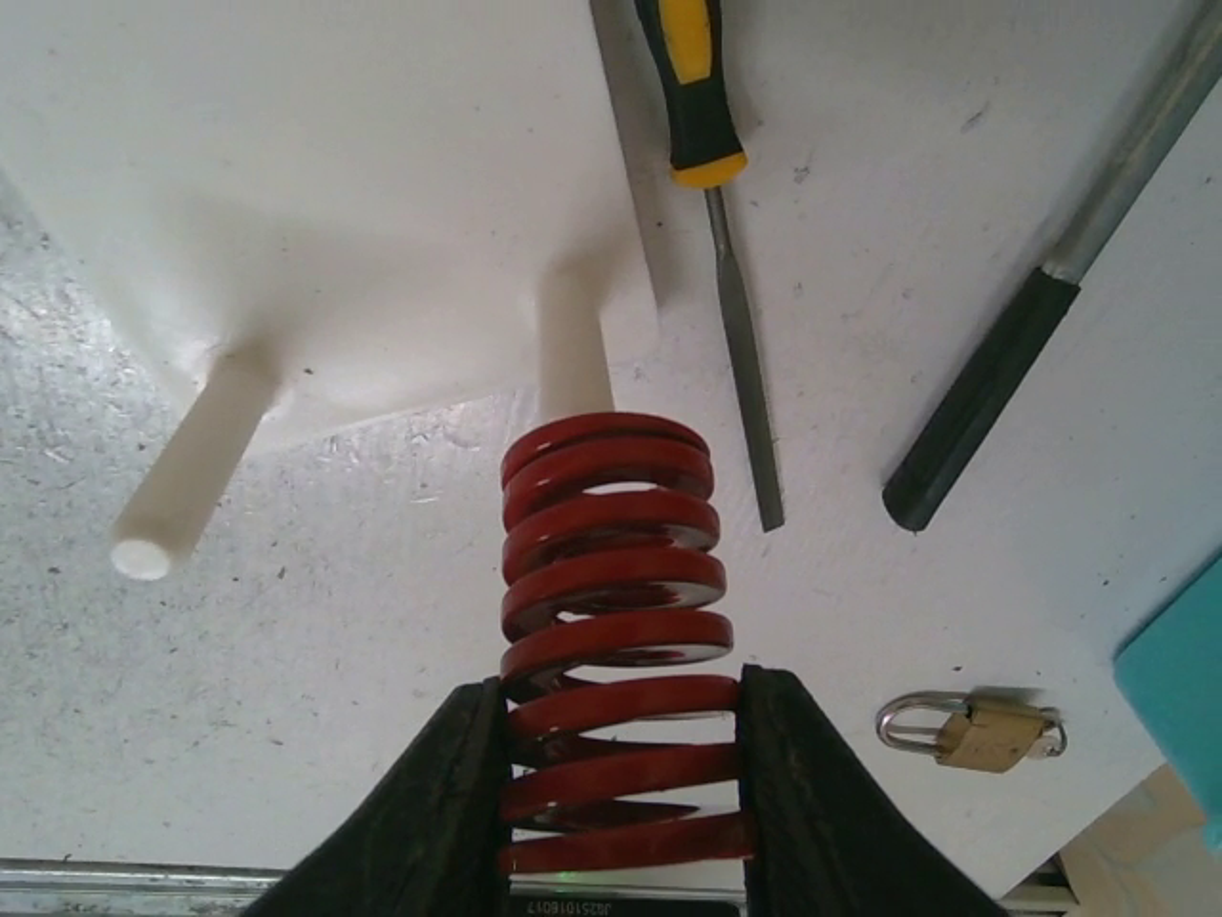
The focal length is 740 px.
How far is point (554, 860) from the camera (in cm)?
7.8
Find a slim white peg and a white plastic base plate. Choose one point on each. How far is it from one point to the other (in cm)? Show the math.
Slim white peg: at (569, 344), depth ≈ 15.0 cm
White plastic base plate: at (344, 172), depth ≈ 15.3 cm
Offset in the image plane ≈ 5.9 cm
Depth offset = 15.3 - 15.0 = 0.3 cm
Straight-line distance = √(offset in the image plane² + depth offset²) = √(5.9² + 0.3²) = 5.9 cm
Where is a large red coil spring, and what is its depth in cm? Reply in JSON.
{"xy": [611, 574], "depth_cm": 9.2}
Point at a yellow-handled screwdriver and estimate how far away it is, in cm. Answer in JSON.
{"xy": [716, 230], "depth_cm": 17.5}
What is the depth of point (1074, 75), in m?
0.166
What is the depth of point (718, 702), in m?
0.086
